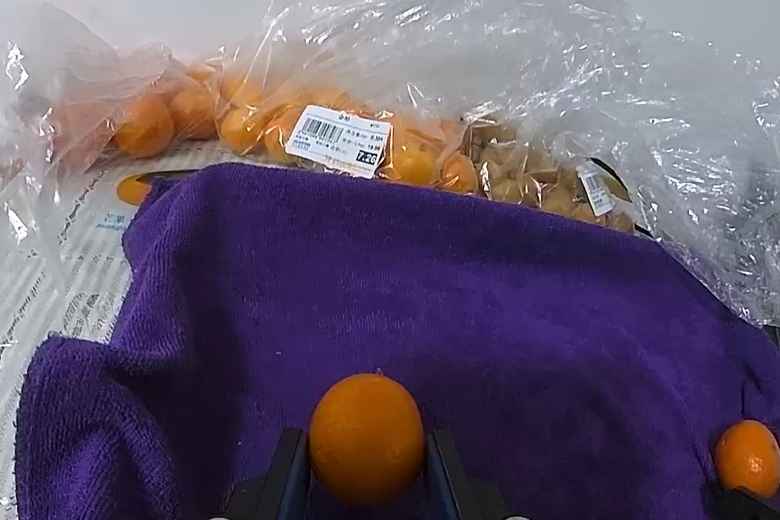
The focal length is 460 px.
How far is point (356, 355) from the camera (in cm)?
17.6
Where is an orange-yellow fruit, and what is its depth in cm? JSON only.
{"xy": [366, 425], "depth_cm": 11.1}
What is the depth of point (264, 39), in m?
0.259
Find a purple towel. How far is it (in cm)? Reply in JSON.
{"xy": [586, 375], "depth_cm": 19.4}
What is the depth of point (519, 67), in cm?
27.6
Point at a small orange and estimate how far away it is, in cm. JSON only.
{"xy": [147, 126], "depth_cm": 23.8}
